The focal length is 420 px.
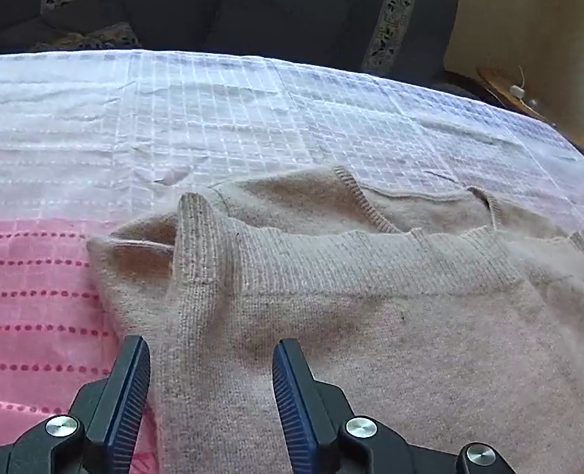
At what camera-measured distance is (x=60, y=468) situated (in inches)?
2.41

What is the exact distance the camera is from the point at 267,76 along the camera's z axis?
41.6 centimetres

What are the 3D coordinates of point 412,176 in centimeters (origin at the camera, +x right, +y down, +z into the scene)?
(11.0, -5.3, 35.9)

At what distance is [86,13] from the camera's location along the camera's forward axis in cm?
89.3

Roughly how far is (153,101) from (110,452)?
1.013ft

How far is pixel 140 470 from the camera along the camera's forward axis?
13.5 centimetres

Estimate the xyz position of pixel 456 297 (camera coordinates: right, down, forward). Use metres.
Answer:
(0.097, 0.034, 0.228)

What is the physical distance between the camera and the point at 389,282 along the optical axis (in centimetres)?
21.7

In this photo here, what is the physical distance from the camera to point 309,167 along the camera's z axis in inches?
11.35

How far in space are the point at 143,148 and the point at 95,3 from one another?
94.1 centimetres

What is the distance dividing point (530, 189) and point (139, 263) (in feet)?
1.504

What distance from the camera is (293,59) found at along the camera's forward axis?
1075 millimetres

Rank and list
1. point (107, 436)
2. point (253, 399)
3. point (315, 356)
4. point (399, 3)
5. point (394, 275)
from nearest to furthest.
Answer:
point (107, 436)
point (253, 399)
point (315, 356)
point (394, 275)
point (399, 3)

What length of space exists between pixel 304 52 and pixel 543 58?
1.256 meters

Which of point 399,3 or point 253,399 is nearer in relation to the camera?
point 253,399

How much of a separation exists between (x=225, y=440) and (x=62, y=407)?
0.231 feet

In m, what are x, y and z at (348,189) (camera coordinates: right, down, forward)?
(0.039, -0.032, 0.280)

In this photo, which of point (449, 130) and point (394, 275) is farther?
point (449, 130)

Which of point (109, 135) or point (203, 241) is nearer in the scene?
point (203, 241)

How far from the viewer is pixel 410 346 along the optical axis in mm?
193

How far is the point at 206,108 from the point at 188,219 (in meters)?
0.178

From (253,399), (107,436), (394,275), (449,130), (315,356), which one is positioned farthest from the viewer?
(449,130)

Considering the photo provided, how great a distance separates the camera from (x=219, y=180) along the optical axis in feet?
0.894
